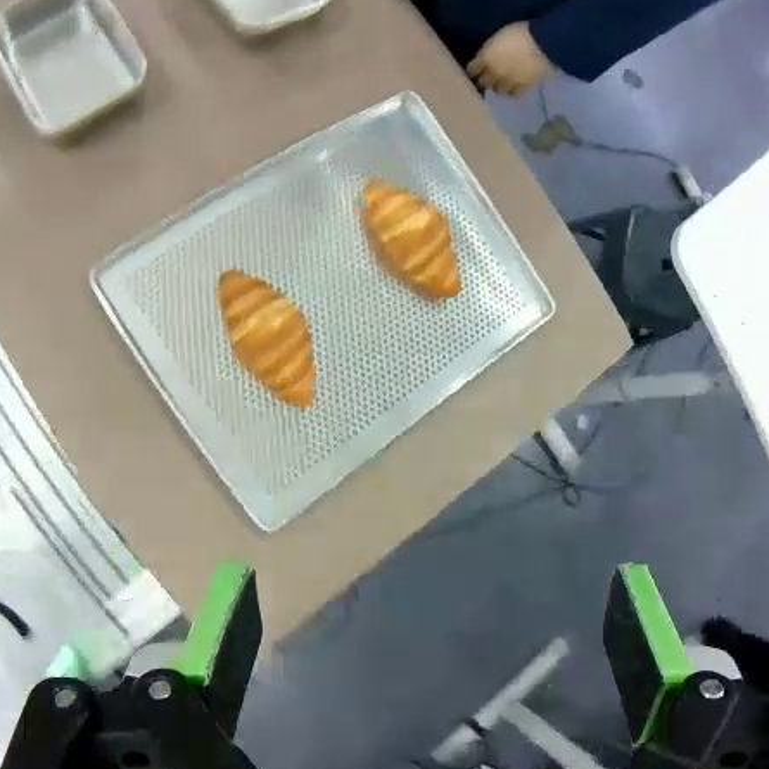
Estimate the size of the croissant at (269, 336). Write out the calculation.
True size ≈ 11.8 cm
Edge pixels: (255, 278), (285, 401)
Size in the image = sqrt((285 - 255)^2 + (401 - 278)^2) = 127 px
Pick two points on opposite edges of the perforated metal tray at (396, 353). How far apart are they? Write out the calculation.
True size ≈ 30.8 cm
Edge pixels: (244, 177), (412, 424)
Size in the image = sqrt((412 - 244)^2 + (424 - 177)^2) = 299 px
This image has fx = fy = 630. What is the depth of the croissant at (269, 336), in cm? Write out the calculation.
Depth = focal length * true size / size in the image = 630 * 11.8 / 127 = 58.5 cm
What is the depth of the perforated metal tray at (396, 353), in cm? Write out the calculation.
Depth = focal length * true size / size in the image = 630 * 30.8 / 299 = 64.9 cm
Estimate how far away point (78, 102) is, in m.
0.523
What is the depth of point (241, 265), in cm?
58.6
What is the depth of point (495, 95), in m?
1.744
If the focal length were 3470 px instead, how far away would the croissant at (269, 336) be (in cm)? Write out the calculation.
Depth = focal length * true size / size in the image = 3470 * 11.8 / 127 = 322.4 cm
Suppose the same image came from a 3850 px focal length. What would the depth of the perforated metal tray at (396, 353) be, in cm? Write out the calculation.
Depth = focal length * true size / size in the image = 3850 * 30.8 / 299 = 396.6 cm
